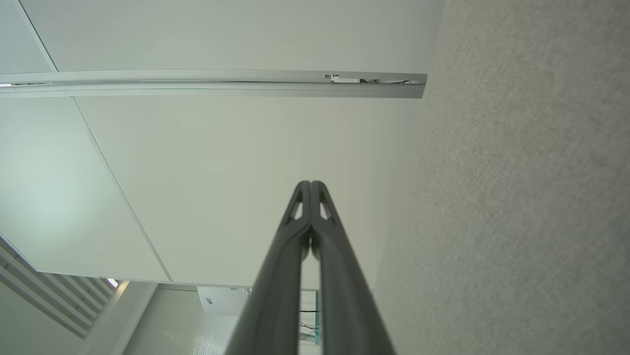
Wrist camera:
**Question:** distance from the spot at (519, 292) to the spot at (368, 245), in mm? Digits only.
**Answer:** 875

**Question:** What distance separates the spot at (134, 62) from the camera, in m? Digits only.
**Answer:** 0.655

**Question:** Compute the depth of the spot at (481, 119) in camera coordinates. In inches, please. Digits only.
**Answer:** 8.1

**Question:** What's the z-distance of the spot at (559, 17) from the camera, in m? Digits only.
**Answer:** 0.133

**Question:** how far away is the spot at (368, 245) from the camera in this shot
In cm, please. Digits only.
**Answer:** 100.6

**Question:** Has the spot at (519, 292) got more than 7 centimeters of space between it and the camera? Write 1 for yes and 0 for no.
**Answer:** 1

